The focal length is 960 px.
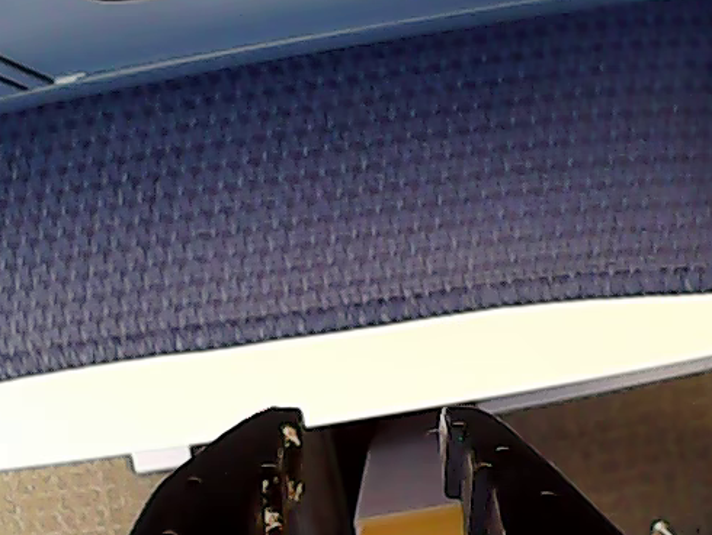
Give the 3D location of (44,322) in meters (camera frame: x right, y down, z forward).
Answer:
(-0.144, 0.025, 0.435)

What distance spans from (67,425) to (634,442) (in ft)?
3.23

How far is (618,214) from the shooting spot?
0.42m

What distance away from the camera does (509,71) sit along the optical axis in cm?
41.4

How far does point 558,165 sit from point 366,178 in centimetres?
8.5

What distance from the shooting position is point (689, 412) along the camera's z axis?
1272 mm

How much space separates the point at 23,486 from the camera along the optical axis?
1.30m

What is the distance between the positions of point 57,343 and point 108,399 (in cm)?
3.7

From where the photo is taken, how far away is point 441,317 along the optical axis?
0.43m

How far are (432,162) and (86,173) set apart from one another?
155 millimetres

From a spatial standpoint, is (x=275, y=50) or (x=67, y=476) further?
(x=67, y=476)

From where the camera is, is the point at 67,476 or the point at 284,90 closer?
the point at 284,90

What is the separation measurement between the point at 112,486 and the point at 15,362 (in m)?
0.91

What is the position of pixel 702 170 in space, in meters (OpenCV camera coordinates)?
(0.154, -0.043, 0.417)

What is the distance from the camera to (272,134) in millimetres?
421

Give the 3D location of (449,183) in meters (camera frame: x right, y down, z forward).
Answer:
(0.041, -0.037, 0.421)

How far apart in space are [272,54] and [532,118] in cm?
11.8

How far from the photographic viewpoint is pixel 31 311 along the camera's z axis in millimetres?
435

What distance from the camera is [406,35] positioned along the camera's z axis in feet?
1.35

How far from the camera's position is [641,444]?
1279 millimetres
